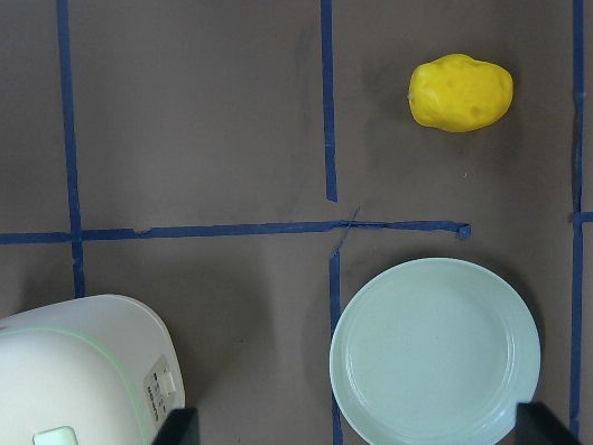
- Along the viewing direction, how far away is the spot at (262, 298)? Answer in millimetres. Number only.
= 502
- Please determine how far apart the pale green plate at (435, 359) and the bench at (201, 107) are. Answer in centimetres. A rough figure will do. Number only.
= 33
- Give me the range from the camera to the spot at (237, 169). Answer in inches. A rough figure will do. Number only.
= 19
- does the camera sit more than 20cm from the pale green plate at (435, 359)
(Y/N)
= Y
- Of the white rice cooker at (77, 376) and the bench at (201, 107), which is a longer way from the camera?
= bench
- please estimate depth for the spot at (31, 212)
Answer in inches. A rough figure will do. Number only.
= 20
